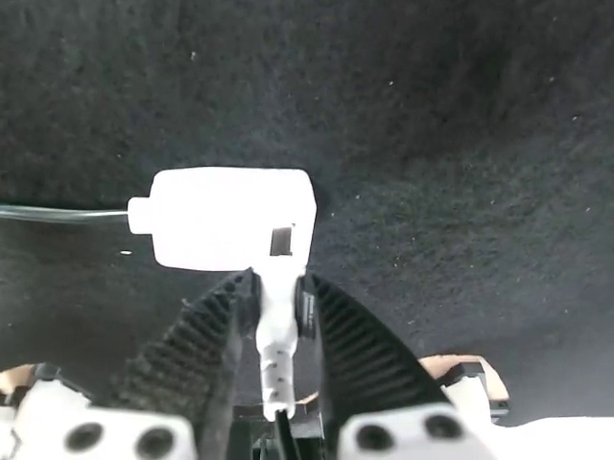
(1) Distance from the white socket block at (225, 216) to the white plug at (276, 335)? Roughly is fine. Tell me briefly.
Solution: About 39 millimetres.
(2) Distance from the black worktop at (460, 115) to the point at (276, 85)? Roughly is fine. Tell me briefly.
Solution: About 55 millimetres.
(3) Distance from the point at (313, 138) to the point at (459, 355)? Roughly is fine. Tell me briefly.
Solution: About 166 millimetres.
